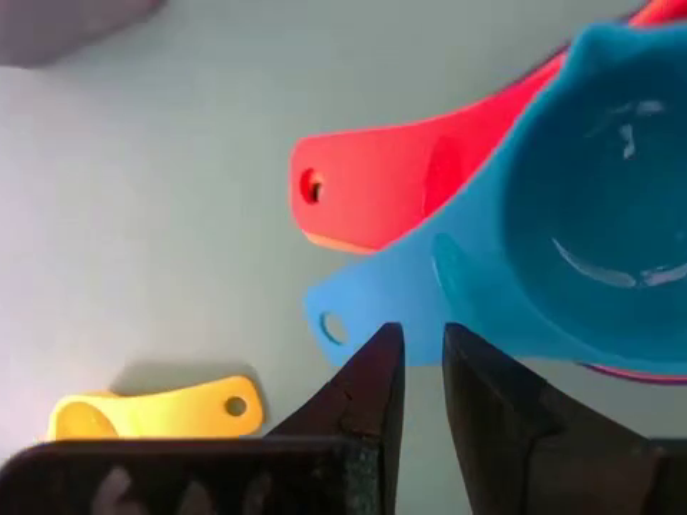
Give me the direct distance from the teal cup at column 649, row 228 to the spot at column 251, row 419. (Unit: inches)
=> 7.3 inches
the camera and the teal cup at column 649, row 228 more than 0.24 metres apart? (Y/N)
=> N
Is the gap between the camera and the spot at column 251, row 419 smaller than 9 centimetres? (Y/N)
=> N
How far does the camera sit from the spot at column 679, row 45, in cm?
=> 8.1 centimetres
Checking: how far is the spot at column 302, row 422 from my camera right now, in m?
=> 0.062 metres
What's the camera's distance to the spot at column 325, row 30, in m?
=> 0.180 metres
